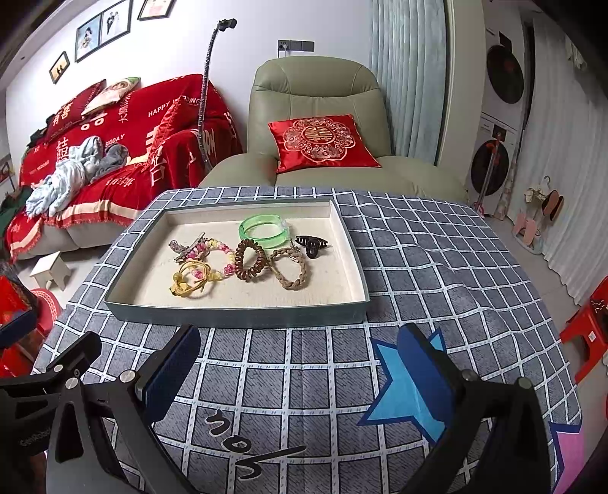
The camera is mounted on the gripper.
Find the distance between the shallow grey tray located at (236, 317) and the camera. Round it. ~21 cm
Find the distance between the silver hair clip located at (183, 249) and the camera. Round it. ~30 cm
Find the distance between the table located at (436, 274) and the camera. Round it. ~27 cm
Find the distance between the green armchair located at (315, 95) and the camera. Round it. ~102 cm
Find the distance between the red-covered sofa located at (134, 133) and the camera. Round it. ~112 cm
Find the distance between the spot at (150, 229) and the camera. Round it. ~31 cm
